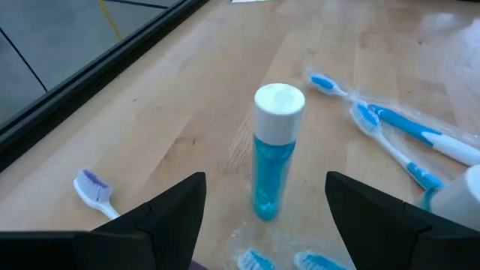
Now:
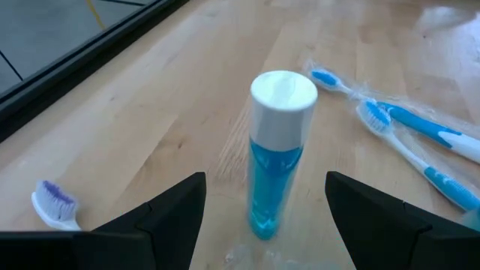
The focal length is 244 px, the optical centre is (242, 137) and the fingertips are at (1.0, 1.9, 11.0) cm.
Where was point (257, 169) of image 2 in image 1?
[260, 162]
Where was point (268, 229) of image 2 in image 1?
[268, 211]
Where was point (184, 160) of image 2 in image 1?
[198, 154]
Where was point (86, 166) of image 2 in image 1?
[116, 158]
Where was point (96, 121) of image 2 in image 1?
[121, 120]
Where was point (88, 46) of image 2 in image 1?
[110, 54]
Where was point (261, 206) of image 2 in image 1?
[262, 191]
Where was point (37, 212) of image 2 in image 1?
[79, 195]
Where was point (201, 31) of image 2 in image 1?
[211, 38]
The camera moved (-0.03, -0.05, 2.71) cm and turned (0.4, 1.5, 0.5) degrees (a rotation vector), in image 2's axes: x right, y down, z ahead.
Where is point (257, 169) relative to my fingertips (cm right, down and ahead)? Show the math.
Match in image 1: (260, 162)
Lens distortion: small
Corrected for the turn = (260, 162) rotated by (-0.4, -1.5, -0.5) degrees = (254, 164)
Disparity in y = 164 − 169 = -5 px, too small to triangulate
Depth ≈ 9.7 cm
Right of the camera = (x − centre x) × depth / focal length = (257 − 242) × 9.7 / 244 = 0.6 cm
Down from the camera = (y − centre y) × depth / focal length = (169 − 137) × 9.7 / 244 = 1.3 cm
Offset = (right, down, depth) − fingertips = (0.6, 1.3, 9.7) − (1.0, 1.9, 11.0) = (-0.4, -0.6, -1.3) cm
Would closing now pinch that exact spot? maybe
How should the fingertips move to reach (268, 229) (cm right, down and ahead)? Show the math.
Match in image 1: (268, 211)
Lens distortion: small
Corrected for the turn = (268, 211) rotated by (-0.4, -1.5, -0.5) degrees = (262, 212)
Disparity in y = 212 − 229 = -17 px
Pixels from centre = 212 − 137 = 75 px
Depth = (focal length × move down − pixels from centre × move ahead) / disparity = (244 × (-0.05) − 75 × 2.71) / (-17) = (-12.2 − 203.25) / (-17) = -215.45 / (-17) = 12.7 cm
Right of the camera = (x − centre x) × depth / focal length = (268 − 242) × 12.7 / 244 = 1.4 cm
Down from the camera = (y − centre y) × depth / focal length = (229 − 137) × 12.7 / 244 = 4.8 cm
Offset = (right, down, depth) − fingertips = (1.4, 4.8, 12.7) − (1.0, 1.9, 11.0) = (0.4, 2.9, 1.7) cm
Would closing now pinch that exact spot? no
